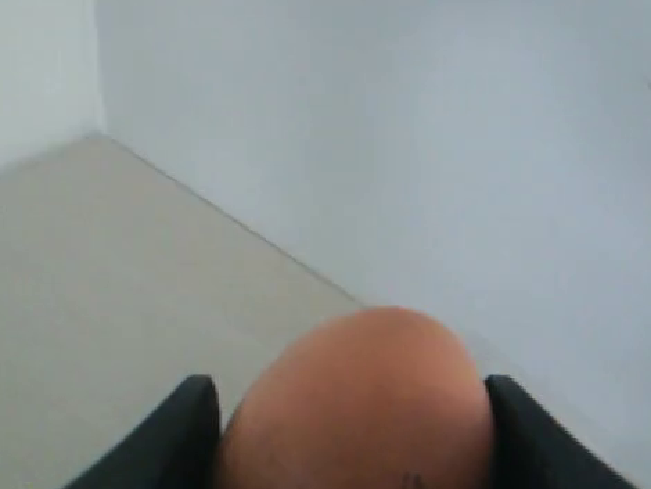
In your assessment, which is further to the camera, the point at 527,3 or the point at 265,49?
the point at 265,49

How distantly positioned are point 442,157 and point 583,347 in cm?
17.4

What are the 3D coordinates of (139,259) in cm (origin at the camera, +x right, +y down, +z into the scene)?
(-17.3, 1.4, 64.5)

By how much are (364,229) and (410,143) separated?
99mm

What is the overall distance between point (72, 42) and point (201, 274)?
0.848 feet

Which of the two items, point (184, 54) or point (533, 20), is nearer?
point (533, 20)

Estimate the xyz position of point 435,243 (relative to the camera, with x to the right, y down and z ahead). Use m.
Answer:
(0.087, -0.001, 0.536)

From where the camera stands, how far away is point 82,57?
0.691 meters

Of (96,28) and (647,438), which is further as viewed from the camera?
(96,28)

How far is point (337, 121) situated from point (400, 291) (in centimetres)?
15.6

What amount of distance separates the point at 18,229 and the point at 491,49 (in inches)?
18.00

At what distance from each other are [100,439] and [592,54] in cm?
41.4

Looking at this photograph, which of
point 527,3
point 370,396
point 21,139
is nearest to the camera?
point 370,396

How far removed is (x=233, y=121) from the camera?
1.999 feet

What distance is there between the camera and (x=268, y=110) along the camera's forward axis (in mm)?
577

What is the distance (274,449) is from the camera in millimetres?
86

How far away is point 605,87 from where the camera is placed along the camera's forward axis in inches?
15.78

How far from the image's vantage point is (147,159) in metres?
0.718

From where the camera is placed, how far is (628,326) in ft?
1.532

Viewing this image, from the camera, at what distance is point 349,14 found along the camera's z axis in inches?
19.04

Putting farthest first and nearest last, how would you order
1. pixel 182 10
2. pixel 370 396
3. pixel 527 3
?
pixel 182 10, pixel 527 3, pixel 370 396

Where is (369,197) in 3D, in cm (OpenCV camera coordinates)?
(3.6, -3.8, 55.5)

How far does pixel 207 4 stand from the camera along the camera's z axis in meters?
0.562
